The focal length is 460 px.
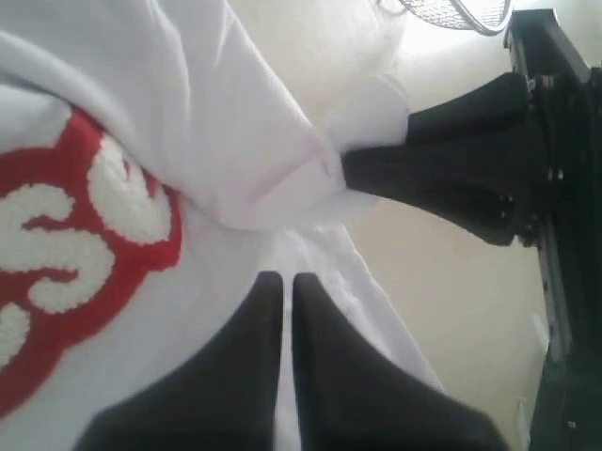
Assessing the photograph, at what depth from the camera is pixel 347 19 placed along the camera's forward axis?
0.331 meters

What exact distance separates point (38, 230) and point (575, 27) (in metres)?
0.997

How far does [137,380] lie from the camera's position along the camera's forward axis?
0.180m

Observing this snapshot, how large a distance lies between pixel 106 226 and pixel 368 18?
266 millimetres

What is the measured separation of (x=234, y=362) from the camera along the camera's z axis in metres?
0.079

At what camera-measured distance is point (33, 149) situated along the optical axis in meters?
0.150

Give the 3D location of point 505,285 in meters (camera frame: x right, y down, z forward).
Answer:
(0.209, 0.081, 0.471)

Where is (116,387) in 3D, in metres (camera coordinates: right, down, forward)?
(-0.068, 0.068, 0.174)

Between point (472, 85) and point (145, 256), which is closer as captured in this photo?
point (145, 256)

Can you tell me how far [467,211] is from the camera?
7.14 inches

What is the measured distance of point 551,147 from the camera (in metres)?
0.162

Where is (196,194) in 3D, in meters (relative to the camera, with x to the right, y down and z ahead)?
(-0.047, -0.004, 0.210)

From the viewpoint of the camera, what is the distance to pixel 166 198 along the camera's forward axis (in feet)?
0.630

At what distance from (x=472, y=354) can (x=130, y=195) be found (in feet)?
1.111

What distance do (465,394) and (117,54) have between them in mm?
358

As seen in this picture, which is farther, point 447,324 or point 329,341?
point 447,324

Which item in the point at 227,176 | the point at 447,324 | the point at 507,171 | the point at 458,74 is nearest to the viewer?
the point at 507,171

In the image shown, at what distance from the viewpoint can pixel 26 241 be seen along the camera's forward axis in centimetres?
15.1

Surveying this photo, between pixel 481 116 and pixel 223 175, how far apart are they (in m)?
0.115

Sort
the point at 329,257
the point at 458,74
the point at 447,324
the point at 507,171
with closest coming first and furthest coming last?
1. the point at 507,171
2. the point at 329,257
3. the point at 447,324
4. the point at 458,74

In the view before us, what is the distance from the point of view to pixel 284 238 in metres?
0.251

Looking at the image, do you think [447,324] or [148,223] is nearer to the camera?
[148,223]

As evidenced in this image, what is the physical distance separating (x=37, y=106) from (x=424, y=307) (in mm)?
291
